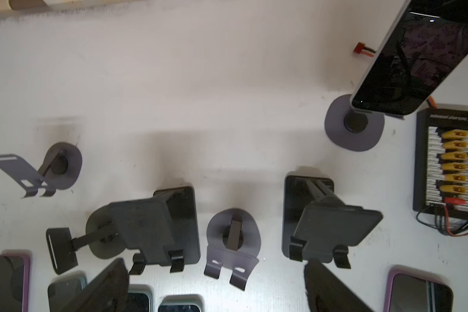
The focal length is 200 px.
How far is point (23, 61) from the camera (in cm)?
42.7
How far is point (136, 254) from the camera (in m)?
0.26
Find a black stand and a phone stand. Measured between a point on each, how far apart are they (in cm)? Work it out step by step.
Black stand: at (325, 226), depth ≈ 20.9 cm
Phone stand: at (233, 237), depth ≈ 29.0 cm
Offset in the image plane ≈ 9.8 cm
Depth offset = 29.0 - 20.9 = 8.1 cm
Total distance = √(offset in the image plane² + depth offset²) = √(9.8² + 8.1²) = 12.7 cm
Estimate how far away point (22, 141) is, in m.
0.40
